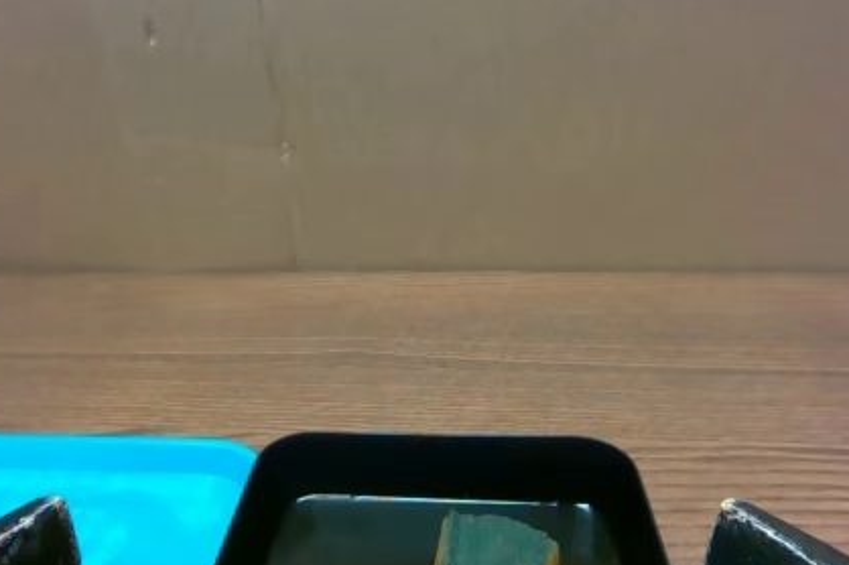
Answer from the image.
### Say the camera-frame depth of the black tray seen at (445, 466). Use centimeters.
34.6 centimetres

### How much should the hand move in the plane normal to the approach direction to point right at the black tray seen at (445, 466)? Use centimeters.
Right by 2.9 centimetres and down by 15.6 centimetres

